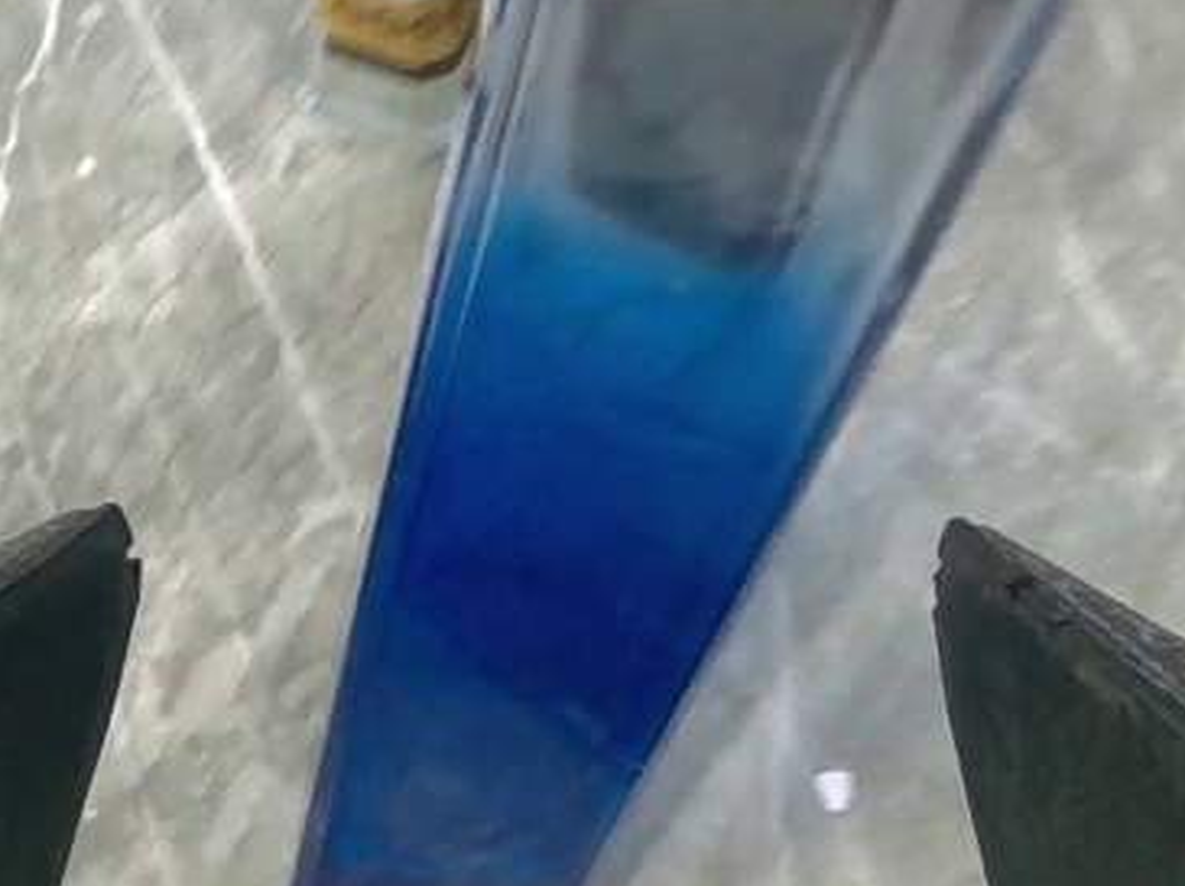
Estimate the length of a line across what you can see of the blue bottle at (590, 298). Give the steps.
True size ~ 5.4 cm
Endpoints: (443, 219), (828, 428)
Size in the image = sqrt((828 - 443)**2 + (428 - 219)**2) = 438 px
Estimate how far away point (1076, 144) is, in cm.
42.9
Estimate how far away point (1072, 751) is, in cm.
10.9
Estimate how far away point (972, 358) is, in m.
0.400
